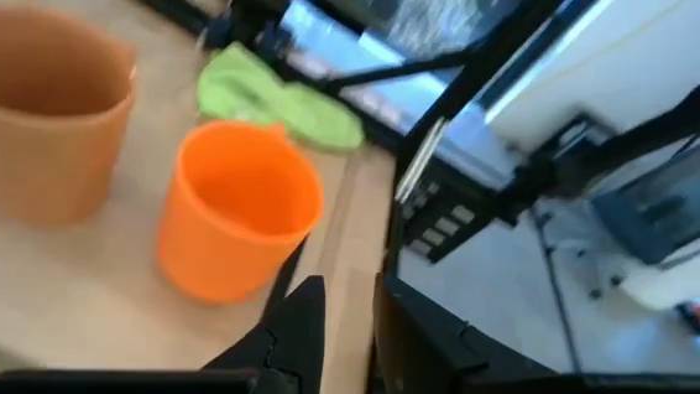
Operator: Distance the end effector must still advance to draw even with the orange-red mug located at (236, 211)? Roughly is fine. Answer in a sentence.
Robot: Moving straight along its axis, the tool tip reaches the level of the orange-red mug located at (236, 211) after 0.18m.
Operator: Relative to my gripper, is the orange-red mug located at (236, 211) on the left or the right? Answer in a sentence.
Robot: To center on the orange-red mug located at (236, 211), the arm must translate left.
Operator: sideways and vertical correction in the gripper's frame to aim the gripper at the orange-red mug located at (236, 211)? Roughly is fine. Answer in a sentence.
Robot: The in-plane displacement from the gripper axis to the orange-red mug located at (236, 211) amounts to 0.06m left and 0.03m down.
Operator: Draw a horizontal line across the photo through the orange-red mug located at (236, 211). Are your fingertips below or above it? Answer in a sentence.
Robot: In the photo, the fingertips are below the orange-red mug located at (236, 211).
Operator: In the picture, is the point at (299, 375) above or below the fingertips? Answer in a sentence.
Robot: In the picture, the point at (299, 375) is below the fingertips.
